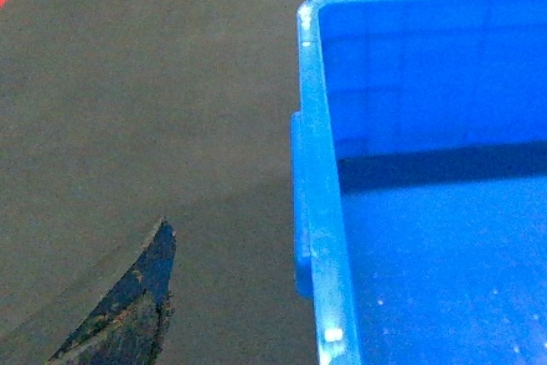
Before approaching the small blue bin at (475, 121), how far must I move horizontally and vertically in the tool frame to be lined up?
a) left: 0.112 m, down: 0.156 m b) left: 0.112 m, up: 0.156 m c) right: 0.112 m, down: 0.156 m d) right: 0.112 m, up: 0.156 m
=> c) right: 0.112 m, down: 0.156 m
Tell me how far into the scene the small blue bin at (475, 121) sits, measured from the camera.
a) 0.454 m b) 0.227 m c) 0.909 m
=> a) 0.454 m
